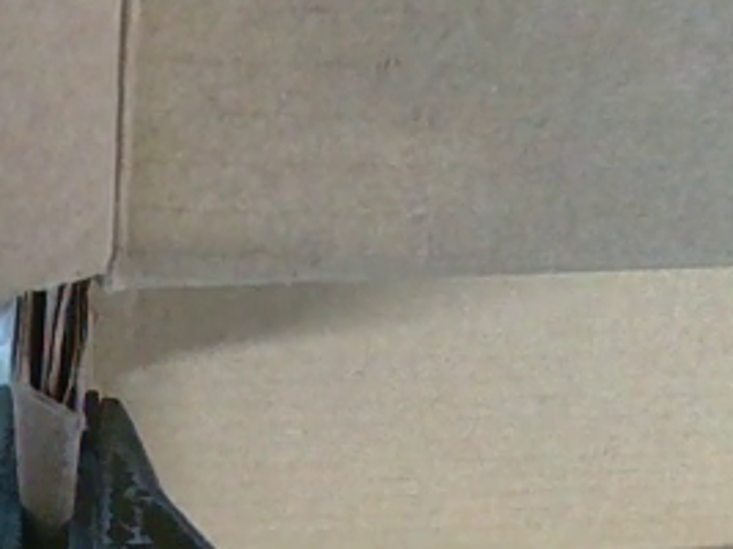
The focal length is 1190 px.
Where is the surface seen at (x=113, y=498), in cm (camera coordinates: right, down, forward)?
(-2.2, 2.0, 10.2)

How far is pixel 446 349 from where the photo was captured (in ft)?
0.551

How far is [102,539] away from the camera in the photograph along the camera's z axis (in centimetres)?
9.2

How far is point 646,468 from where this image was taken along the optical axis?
192 millimetres

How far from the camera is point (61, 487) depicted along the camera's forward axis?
0.105m

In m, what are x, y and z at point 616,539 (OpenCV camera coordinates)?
(0.039, 0.042, 0.202)

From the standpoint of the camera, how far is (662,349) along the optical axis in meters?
0.178

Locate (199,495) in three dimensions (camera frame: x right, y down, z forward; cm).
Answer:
(-2.5, 3.3, 17.4)

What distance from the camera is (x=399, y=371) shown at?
0.168 meters

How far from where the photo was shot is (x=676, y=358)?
0.179 meters

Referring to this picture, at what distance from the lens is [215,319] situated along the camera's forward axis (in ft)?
0.508

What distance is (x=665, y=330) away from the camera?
0.175m
